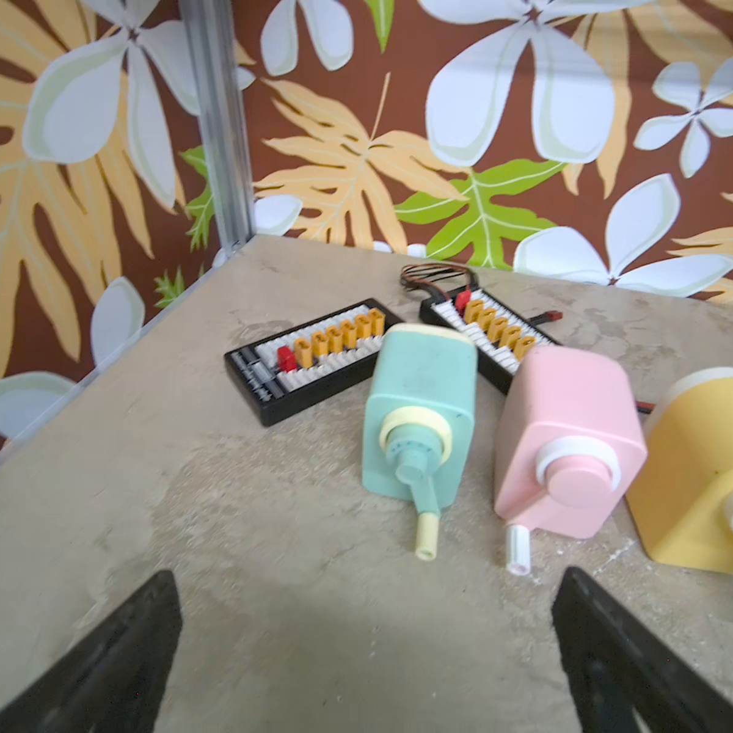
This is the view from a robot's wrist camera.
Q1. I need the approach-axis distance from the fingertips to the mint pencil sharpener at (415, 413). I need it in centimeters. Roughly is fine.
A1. 10 cm more.

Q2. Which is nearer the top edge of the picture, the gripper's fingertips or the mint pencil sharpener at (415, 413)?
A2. The mint pencil sharpener at (415, 413) is nearer the top of the picture than the gripper's fingertips.

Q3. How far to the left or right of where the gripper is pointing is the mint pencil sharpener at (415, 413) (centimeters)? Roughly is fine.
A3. It's 2 cm to the right.

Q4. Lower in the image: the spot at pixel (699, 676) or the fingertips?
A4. In the image, the spot at pixel (699, 676) appears lower than the fingertips.

